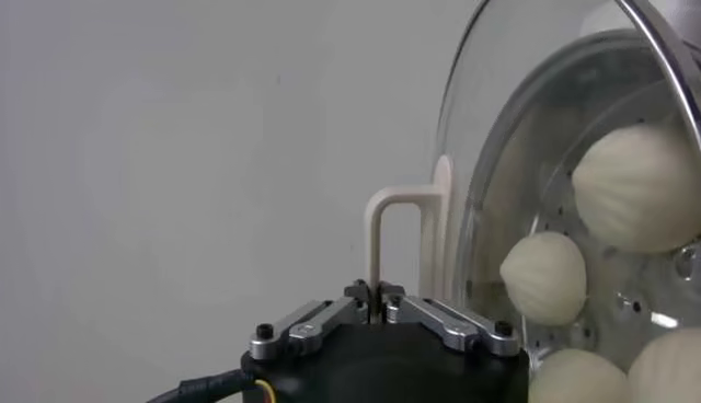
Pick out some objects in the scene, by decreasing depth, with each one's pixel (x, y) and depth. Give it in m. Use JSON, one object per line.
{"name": "white steamed bun", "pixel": [543, 274], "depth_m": 0.281}
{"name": "white steamed bun", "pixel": [638, 188], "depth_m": 0.195}

